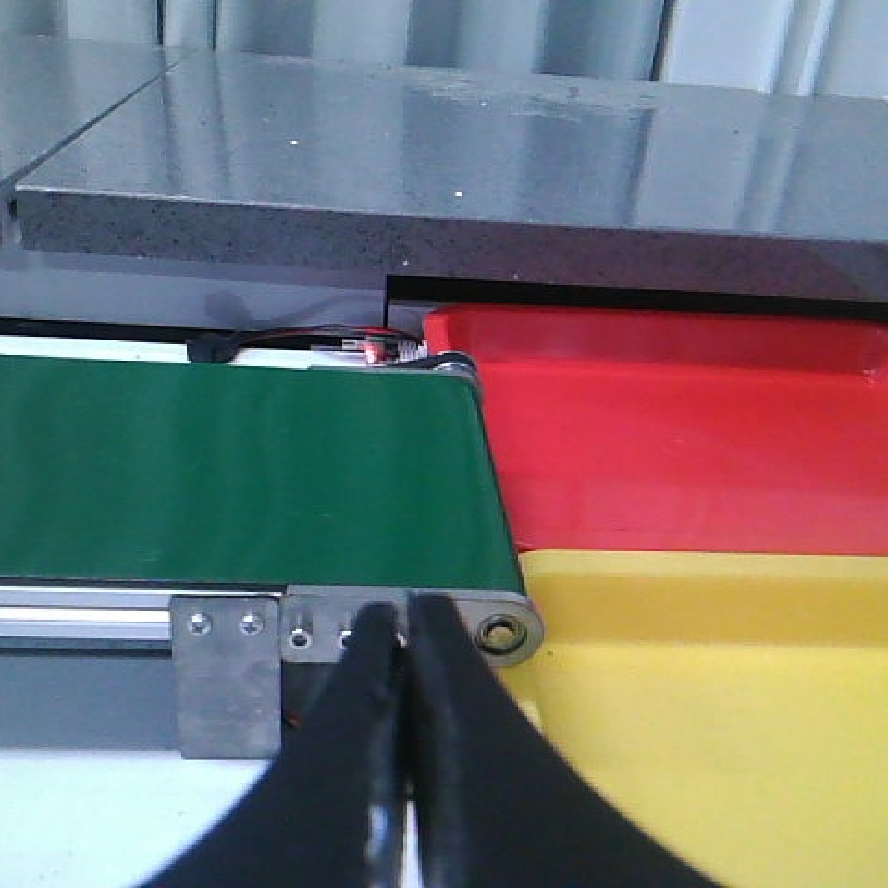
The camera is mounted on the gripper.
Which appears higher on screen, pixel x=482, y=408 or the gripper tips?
Pixel x=482, y=408 is higher in the picture.

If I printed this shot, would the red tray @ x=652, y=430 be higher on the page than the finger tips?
Yes.

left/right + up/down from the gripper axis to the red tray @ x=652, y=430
Go 14.7 cm right and 11.9 cm down.

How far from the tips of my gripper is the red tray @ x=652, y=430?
About 43.8 cm from the red tray.

